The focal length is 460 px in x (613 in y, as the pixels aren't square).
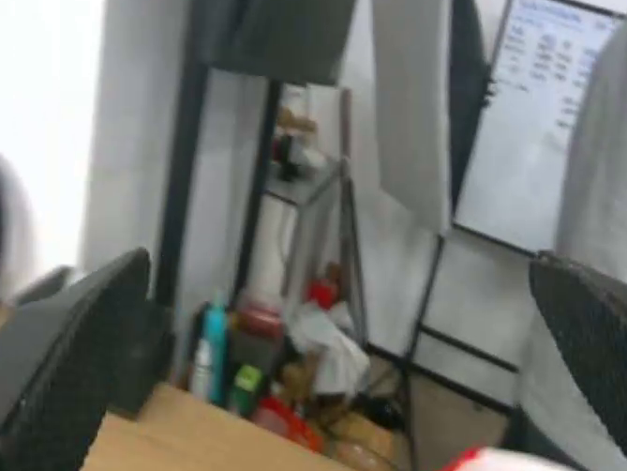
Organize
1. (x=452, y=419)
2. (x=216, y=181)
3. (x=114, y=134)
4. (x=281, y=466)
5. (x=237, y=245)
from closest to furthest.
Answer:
(x=281, y=466)
(x=114, y=134)
(x=216, y=181)
(x=237, y=245)
(x=452, y=419)

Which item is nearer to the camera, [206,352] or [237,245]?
[206,352]

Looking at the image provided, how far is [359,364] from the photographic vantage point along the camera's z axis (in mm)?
1967

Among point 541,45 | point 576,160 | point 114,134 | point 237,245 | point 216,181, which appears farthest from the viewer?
point 541,45

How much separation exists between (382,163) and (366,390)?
2.602 ft

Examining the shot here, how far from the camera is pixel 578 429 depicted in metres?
0.800

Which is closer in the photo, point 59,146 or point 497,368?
point 59,146

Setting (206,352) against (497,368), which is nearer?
(206,352)

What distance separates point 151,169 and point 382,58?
1059 mm

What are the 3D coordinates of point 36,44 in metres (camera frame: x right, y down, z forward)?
(-0.420, -0.217, 0.697)

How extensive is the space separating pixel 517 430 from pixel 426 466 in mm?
1306

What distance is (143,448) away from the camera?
24.60 inches

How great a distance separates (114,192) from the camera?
79.3 centimetres

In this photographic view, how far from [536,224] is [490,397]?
2.983 feet

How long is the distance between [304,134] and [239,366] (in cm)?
141.8

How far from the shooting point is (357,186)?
2789 millimetres

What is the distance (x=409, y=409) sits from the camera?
2.086m

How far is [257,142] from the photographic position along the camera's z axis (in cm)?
136.3

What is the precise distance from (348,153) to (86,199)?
196.7 cm

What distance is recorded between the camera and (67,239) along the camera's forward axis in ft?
2.435

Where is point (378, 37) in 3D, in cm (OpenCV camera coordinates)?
(23.7, -53.7, 169.7)

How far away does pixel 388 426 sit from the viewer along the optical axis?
2.073 m

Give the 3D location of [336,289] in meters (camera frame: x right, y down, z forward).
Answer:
(0.142, 0.238, 2.668)
